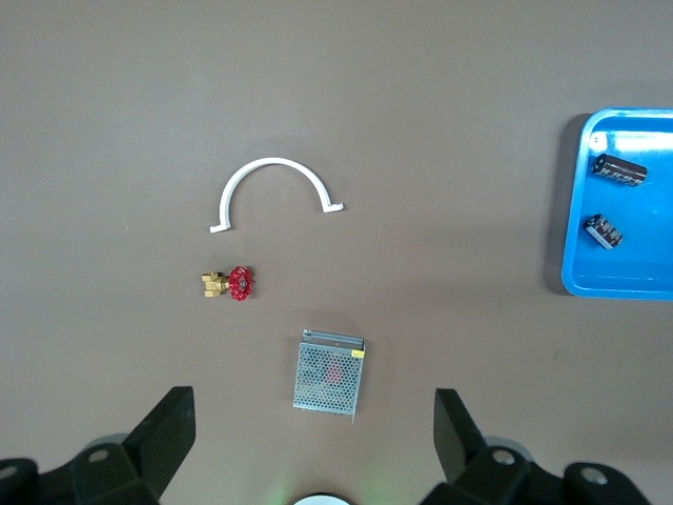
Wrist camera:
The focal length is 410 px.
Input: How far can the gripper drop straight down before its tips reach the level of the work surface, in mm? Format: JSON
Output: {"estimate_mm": 467}
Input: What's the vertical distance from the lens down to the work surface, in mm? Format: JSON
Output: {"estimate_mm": 616}
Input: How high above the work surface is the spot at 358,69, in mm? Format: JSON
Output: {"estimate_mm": 0}
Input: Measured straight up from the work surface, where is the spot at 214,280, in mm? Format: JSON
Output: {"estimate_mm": 21}
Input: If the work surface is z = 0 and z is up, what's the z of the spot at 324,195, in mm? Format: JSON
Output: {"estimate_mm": 23}
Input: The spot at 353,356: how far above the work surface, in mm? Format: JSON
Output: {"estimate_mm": 33}
